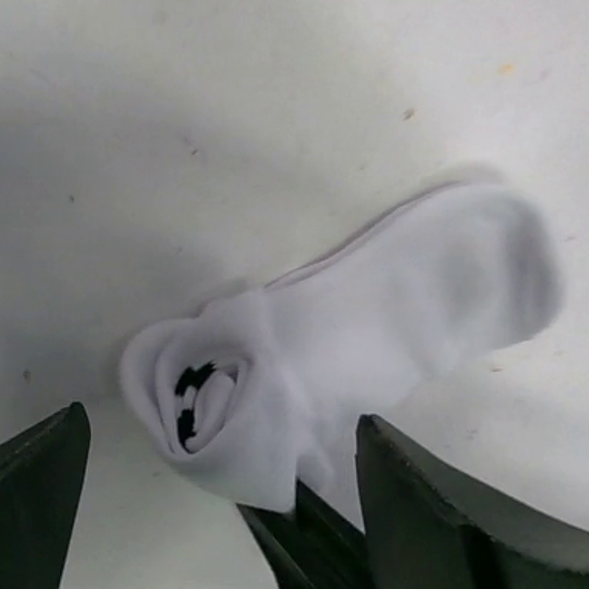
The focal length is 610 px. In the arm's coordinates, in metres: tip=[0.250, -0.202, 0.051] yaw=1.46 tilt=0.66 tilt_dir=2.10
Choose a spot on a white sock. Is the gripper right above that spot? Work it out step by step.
White sock: pixel (244, 390)
Spot straight below the gripper: (148, 348)
Offset right in the picture ~ 0.027 m
Offset up in the picture ~ -0.018 m
Picture right, in the arm's axes = (cos(yaw), sin(yaw)) = (cos(1.46), sin(1.46)) = (0.111, 0.994)
Picture up, in the arm's axes = (-sin(yaw), cos(yaw)) = (-0.994, 0.111)
Move = offset right * picture right + offset up * picture up = 0.027 * (0.111, 0.994) + (-0.018) * (-0.994, 0.111) = (0.021, 0.025) m
Target = tip + move = (0.250, -0.202) + (0.021, 0.025) = (0.271, -0.177) m
Length of the move = sqrt(0.021**2 + 0.025**2) = 0.033 m
Lined up (within 0.02 m)? 0.033 >= 0.02, so no
